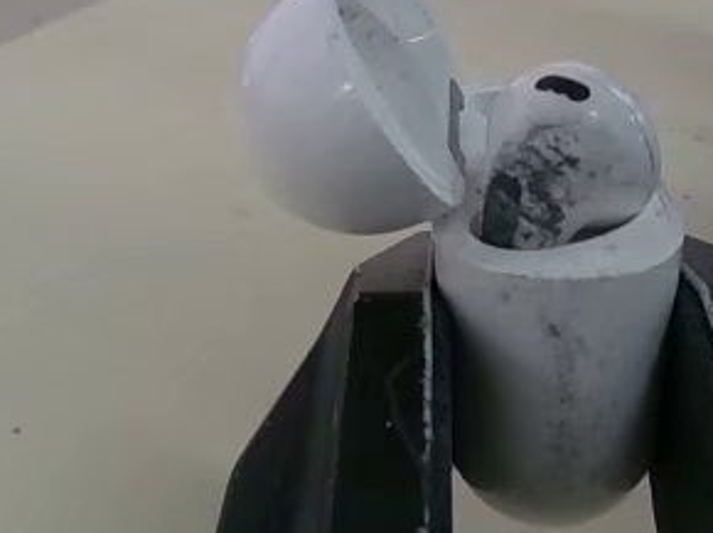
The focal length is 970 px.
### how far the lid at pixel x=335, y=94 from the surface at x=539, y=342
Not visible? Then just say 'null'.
Approx. 2.4 centimeters.

